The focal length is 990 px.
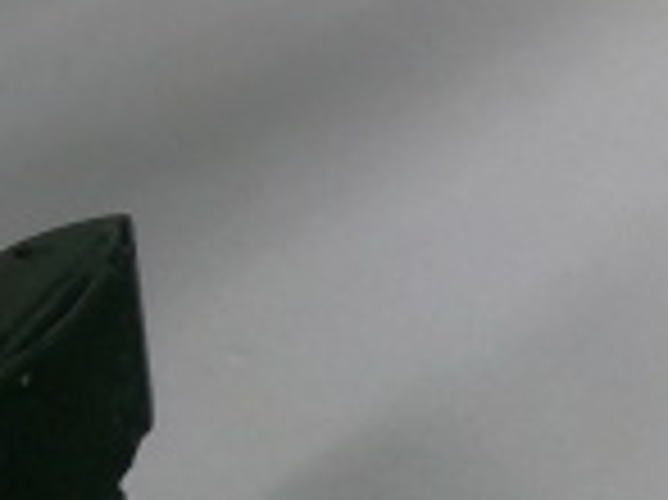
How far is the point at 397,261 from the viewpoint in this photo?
16.3 centimetres

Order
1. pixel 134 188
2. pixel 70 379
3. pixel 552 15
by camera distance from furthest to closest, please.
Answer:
pixel 552 15 → pixel 134 188 → pixel 70 379

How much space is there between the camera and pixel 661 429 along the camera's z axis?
14.6cm

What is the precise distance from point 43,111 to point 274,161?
4.3 cm

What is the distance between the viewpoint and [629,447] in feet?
0.475

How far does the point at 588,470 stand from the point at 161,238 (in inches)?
3.05

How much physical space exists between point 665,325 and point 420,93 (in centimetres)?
6.2

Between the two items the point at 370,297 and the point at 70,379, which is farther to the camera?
the point at 370,297

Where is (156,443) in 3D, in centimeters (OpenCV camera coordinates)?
(-2.5, 2.8, 14.8)

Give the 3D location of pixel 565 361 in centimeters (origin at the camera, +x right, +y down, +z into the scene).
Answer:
(3.7, 1.7, 15.3)

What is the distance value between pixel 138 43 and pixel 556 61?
79 millimetres

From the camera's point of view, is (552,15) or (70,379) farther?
(552,15)

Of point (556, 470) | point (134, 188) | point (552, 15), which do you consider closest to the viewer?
point (556, 470)

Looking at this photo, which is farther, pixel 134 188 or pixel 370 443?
pixel 134 188

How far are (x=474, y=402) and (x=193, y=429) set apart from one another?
0.137 feet

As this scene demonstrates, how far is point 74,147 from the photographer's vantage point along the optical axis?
17.7cm

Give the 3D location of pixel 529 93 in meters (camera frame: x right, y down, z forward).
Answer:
(0.037, -0.030, 0.182)

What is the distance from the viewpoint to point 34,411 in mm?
78

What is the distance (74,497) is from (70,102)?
4.40 inches

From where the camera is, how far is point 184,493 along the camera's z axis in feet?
0.473

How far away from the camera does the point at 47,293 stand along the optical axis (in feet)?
0.274

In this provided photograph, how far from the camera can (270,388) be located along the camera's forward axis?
0.152 meters

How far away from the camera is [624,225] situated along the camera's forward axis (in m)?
0.166
